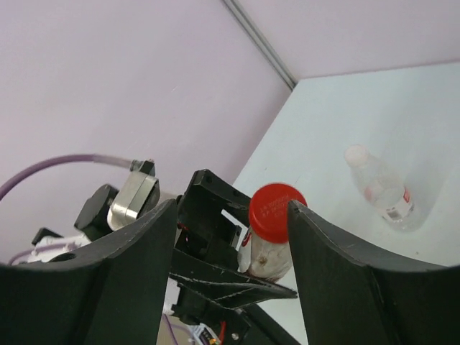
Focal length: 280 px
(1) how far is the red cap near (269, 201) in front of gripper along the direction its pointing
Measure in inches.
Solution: 1 inch
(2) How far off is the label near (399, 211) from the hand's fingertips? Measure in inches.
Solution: 16 inches
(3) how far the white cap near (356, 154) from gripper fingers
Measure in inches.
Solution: 12 inches
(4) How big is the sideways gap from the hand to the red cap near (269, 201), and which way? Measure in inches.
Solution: right: 1 inch
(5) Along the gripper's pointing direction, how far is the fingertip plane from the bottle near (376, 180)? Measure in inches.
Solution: 7 inches
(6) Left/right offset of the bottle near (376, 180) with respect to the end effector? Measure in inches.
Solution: right: 9 inches
